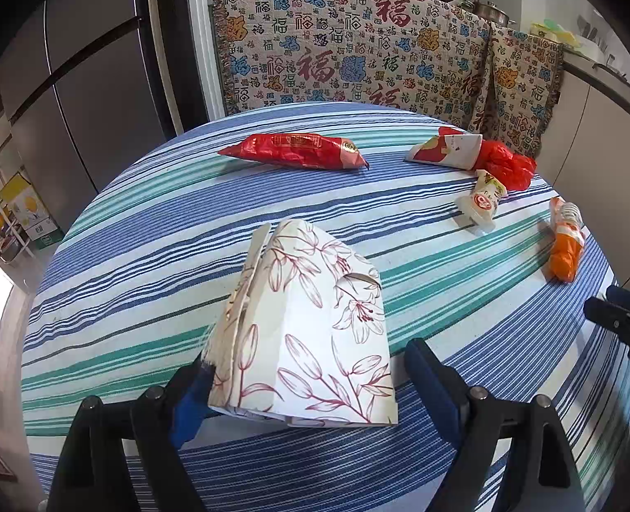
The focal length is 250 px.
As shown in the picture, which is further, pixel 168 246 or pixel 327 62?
pixel 327 62

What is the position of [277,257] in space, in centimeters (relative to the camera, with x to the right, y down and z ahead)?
(-1.4, 0.1, 9.6)

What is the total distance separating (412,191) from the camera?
20.9 centimetres

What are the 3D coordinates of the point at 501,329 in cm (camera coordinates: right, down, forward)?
(11.6, 4.4, 12.1)

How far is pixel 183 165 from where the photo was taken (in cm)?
24.6

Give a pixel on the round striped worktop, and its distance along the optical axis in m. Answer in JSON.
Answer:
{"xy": [146, 240], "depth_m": 0.170}

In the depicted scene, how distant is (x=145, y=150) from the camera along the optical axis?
0.712m

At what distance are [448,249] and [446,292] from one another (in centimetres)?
3.9

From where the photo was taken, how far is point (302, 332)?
8.2cm

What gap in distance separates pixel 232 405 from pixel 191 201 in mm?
185

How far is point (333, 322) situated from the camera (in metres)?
0.092

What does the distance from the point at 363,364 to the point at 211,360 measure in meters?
0.060

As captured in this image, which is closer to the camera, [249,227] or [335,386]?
[335,386]

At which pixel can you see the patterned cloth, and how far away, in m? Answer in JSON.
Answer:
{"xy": [361, 55], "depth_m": 0.622}

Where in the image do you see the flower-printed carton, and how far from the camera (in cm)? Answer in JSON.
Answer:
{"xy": [316, 339], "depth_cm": 8.4}

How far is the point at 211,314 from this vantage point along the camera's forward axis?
0.130 metres

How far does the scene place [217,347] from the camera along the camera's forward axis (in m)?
0.088

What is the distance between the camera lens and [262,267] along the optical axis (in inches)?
3.72

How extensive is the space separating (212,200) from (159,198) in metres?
0.065

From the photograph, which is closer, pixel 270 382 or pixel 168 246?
pixel 270 382
